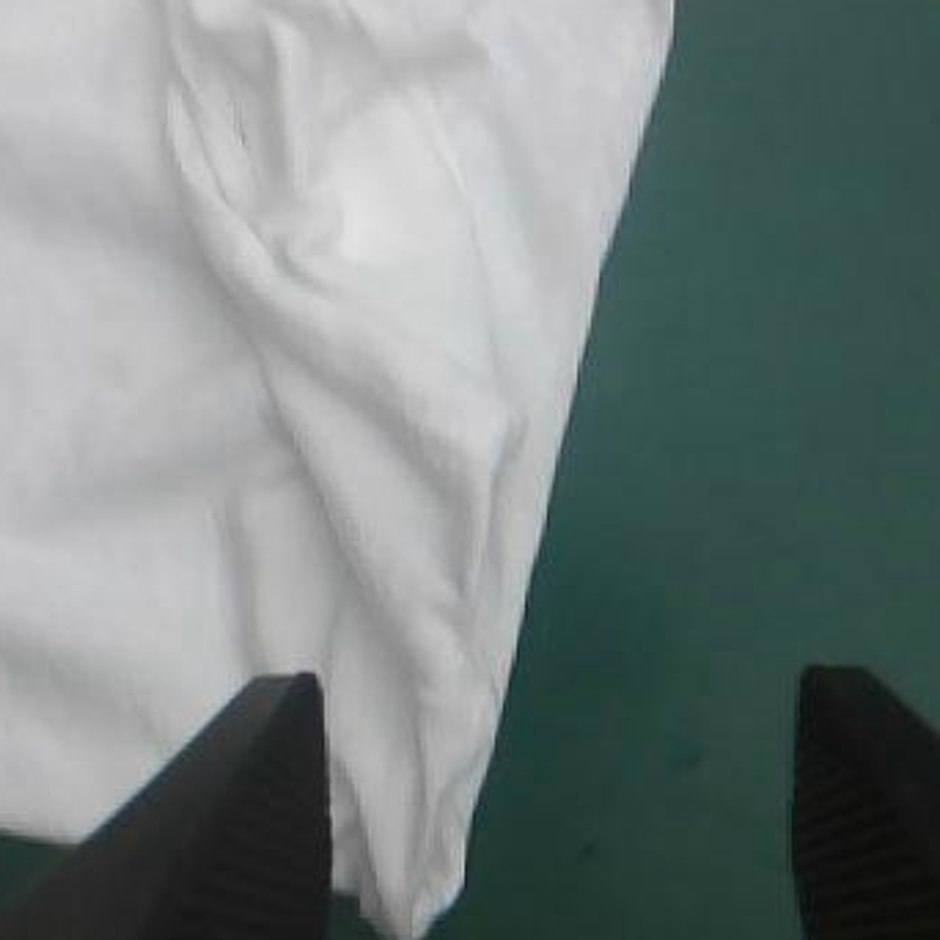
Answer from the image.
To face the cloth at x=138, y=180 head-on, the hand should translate 10.0 cm to the left and 0.7 cm up.
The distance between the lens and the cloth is 34.2 cm.
